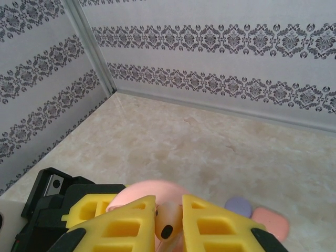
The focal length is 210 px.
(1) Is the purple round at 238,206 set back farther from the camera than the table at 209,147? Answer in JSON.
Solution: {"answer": false}
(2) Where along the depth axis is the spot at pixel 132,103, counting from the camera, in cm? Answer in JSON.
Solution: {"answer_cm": 75.0}
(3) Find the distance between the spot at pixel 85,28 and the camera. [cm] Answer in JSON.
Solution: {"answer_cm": 70.8}
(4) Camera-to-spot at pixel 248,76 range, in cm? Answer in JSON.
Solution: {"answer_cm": 53.2}
